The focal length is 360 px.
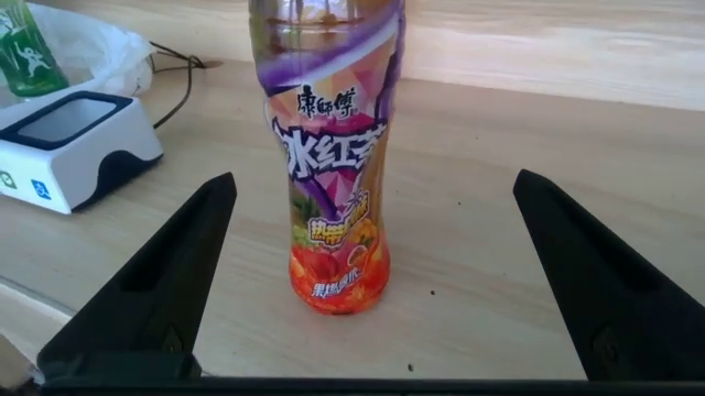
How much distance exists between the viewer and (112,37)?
56.5 centimetres

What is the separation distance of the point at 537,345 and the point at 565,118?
314 mm

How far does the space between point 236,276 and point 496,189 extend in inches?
8.99

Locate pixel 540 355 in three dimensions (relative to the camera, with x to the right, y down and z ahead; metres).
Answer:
(0.110, 0.088, 0.208)

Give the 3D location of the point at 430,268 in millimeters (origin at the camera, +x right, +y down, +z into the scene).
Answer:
(58, 47, 258)

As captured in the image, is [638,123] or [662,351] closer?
[662,351]

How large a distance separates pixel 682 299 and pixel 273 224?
26.4 cm

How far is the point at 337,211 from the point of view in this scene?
17.3 cm

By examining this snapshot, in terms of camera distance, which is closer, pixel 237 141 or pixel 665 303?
pixel 665 303

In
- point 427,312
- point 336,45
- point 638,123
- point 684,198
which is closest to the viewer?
point 336,45

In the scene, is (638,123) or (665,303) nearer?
(665,303)

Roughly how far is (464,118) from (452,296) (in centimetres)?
26.0

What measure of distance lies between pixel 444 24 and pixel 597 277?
0.485 m

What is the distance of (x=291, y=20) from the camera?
0.388ft

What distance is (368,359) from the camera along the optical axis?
210 millimetres

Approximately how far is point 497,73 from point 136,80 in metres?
0.502

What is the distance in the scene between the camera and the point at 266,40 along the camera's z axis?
127mm

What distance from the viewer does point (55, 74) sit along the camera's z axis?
516mm

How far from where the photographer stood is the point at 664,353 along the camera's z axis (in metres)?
0.065

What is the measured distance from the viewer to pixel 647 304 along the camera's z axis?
0.072m

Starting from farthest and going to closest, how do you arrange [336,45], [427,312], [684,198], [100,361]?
1. [684,198]
2. [427,312]
3. [336,45]
4. [100,361]

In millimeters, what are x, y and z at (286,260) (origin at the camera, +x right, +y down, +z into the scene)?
(-46, 43, 271)

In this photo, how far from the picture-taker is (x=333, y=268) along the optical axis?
19.6 cm
